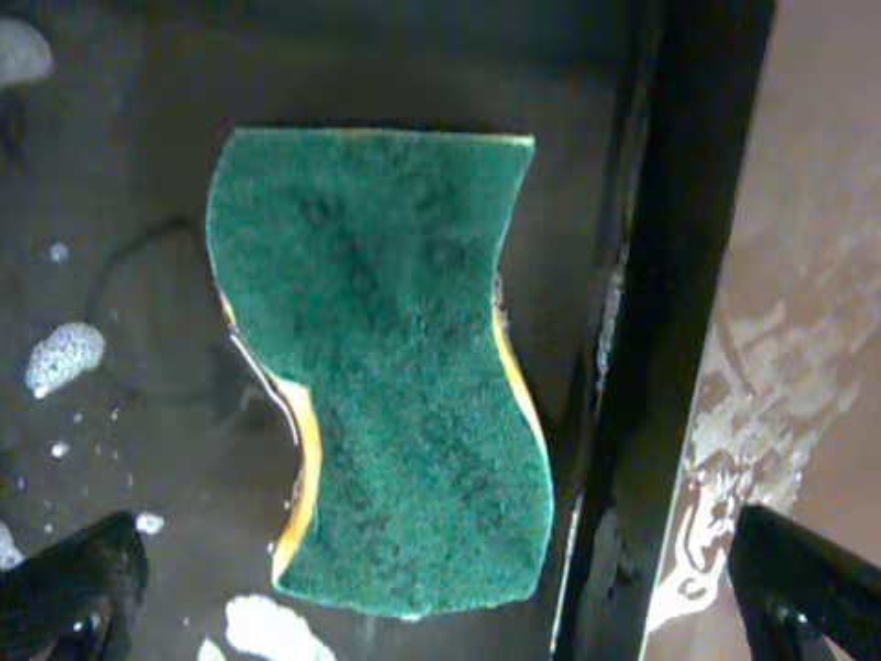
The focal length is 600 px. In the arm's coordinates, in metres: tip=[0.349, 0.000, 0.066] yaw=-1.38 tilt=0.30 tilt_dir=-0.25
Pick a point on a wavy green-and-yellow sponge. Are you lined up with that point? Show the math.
Wavy green-and-yellow sponge: at (386, 368)
Where the gripper would land: (414, 443)
Error right in the image ≈ -0.007 m
Error up in the image ≈ 0.019 m
Image right, in the arm's axes = (cos(yaw), sin(yaw)) = (cos(-1.38), sin(-1.38)) = (0.190, -0.982)
Image up, in the arm's axes = (-sin(yaw), cos(yaw)) = (0.982, 0.190)
Move = error right * image right + error up * image up = -0.007 * (0.190, -0.982) + 0.019 * (0.982, 0.190) = (0.017, 0.010) m
Target = tip + move = (0.349, 0.000) + (0.017, 0.010) = (0.366, 0.010) m
Length of the move = sqrt(0.017^2 + 0.010^2) = 0.01972 m
Lined up (within 0.02 m)? 0.01972 < 0.02, so yes
